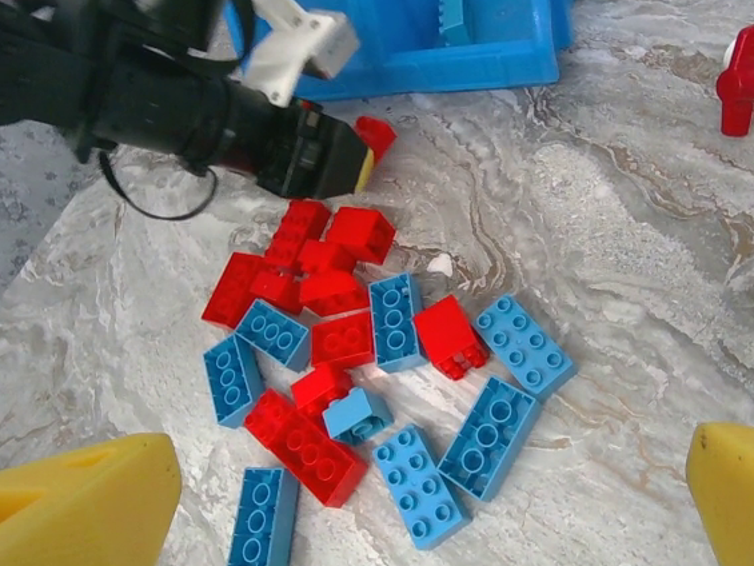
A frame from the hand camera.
Q1. To set a sponge in the same half of the image as the glossy light-blue four-stud lego at (263, 527), should the robot put it in the right or left half? Format: JSON
A1. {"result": "left"}

Q2. From the viewpoint of someone looking back toward the camera, is the glossy light-blue four-stud lego at (263, 527) on their right or left? Format: JSON
A2. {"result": "right"}

